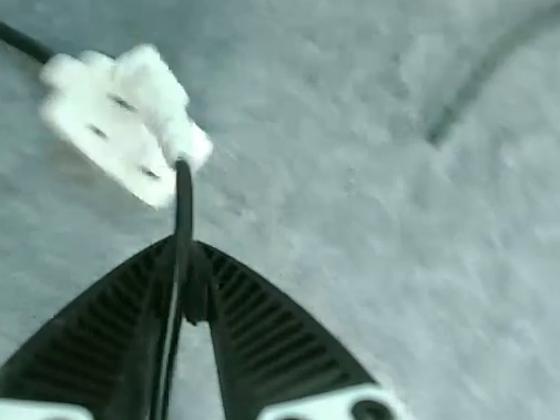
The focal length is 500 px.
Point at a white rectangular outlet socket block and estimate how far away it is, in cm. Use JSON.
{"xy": [88, 111], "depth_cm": 15.8}
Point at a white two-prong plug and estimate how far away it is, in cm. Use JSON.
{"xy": [118, 108], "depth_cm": 15.9}
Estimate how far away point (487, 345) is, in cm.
19.4
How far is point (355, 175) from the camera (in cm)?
18.3
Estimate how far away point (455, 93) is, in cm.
18.2
